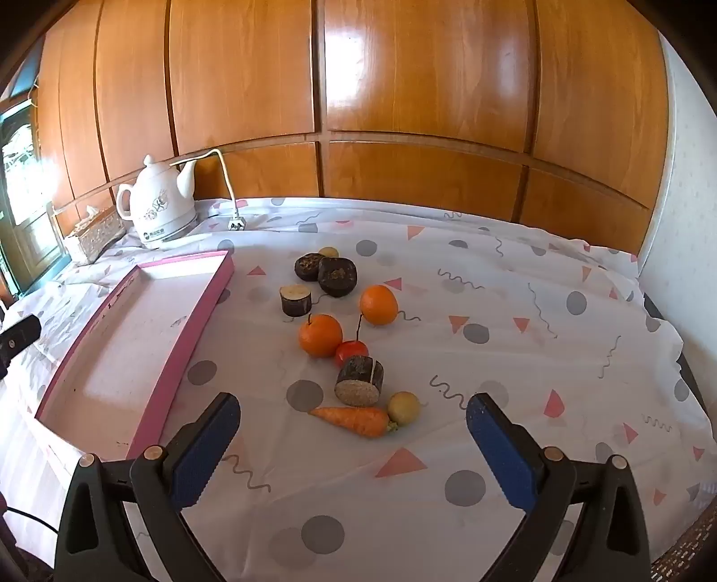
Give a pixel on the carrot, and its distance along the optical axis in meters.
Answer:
(352, 420), 0.189 meters

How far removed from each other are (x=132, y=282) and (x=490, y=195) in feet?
2.109

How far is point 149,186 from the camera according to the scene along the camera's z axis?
1.312ft

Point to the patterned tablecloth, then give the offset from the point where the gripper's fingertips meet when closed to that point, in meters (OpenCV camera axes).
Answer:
[538, 358], offset (0.198, 0.013, 0.115)

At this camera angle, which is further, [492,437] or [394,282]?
[394,282]

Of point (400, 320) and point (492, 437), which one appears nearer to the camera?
point (492, 437)

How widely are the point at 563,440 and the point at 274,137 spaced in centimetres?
63.9

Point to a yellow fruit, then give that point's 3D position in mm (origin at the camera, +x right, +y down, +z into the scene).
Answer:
(403, 407), at (38, 70, 191)

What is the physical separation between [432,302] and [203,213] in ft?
1.778

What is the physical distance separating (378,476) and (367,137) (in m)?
0.505

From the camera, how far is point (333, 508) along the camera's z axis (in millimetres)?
147

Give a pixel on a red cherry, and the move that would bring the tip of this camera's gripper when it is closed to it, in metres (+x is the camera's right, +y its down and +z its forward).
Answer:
(352, 351), offset (-0.001, -0.003, 0.102)

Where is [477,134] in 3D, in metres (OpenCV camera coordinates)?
(0.219, -0.313, 0.373)

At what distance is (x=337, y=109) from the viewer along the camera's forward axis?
15.61 inches

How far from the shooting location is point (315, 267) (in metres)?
0.338

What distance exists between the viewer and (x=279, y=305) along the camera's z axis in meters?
0.311

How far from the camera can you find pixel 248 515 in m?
0.138

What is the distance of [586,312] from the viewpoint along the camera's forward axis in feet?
0.862

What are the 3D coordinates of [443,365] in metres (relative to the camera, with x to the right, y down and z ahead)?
(0.085, 0.050, 0.245)

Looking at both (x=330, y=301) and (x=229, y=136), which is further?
(x=229, y=136)

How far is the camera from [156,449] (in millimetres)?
61
